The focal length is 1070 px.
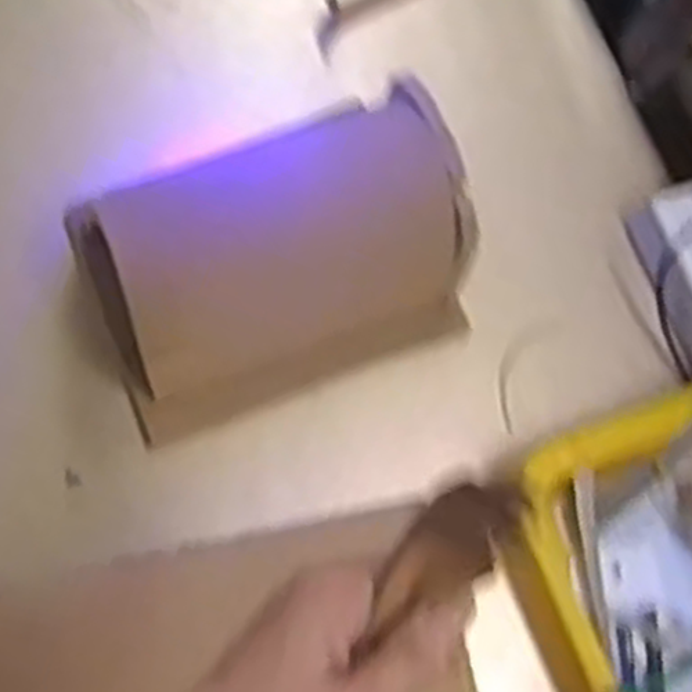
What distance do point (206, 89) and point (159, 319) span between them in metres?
0.20

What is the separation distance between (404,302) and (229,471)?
142 millimetres

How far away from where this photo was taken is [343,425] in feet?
2.17

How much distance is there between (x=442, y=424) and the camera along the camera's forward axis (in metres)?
0.67

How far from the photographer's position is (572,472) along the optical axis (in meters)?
0.65

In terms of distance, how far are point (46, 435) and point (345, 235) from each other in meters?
0.21

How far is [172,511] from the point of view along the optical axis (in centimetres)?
63.3

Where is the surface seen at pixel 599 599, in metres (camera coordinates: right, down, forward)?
(0.136, 0.135, 0.648)

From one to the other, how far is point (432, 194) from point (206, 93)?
198mm

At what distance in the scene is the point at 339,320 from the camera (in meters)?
0.63

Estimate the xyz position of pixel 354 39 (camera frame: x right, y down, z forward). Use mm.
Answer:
(7, -209, 715)

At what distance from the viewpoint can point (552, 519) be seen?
25.45 inches

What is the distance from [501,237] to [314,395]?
0.545 feet

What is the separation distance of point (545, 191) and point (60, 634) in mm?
405

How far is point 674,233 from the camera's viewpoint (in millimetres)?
664

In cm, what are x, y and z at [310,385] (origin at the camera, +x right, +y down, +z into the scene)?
(-2.3, 2.1, 65.5)

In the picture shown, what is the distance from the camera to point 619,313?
0.71m

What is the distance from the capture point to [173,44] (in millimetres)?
708
